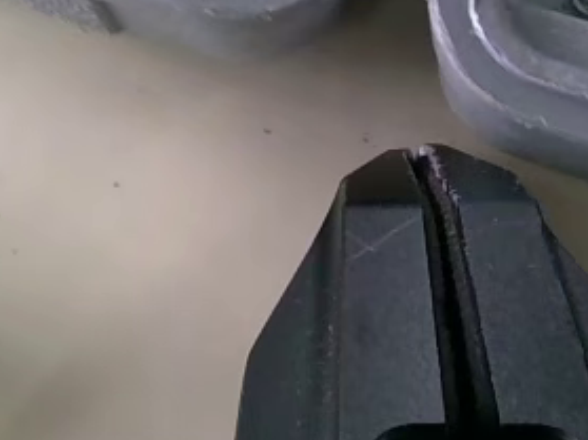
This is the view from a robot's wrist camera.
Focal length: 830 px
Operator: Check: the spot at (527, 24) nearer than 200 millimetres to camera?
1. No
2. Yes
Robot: 2
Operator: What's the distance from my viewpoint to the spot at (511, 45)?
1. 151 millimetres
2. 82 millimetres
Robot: 2
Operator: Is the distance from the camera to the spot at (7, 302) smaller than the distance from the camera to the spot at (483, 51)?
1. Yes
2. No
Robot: 2
